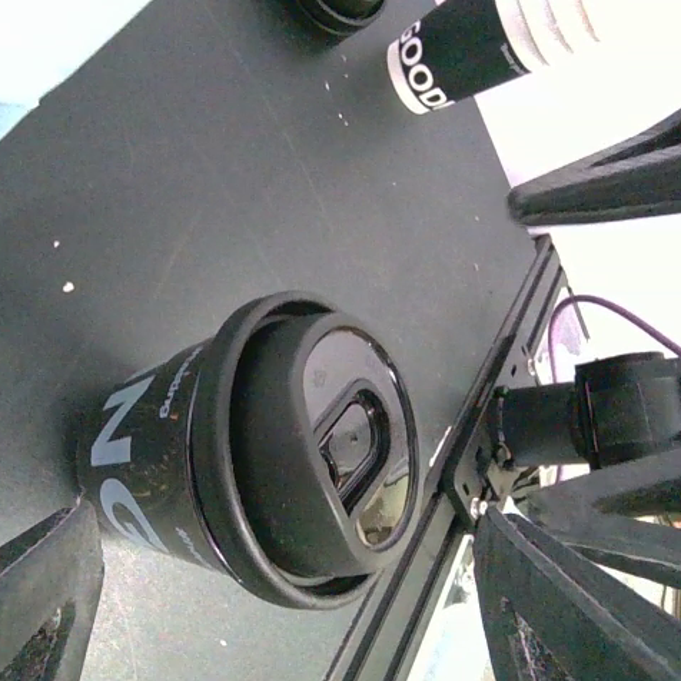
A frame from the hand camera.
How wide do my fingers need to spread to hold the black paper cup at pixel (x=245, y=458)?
9.3cm
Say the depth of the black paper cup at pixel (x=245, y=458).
13.4cm
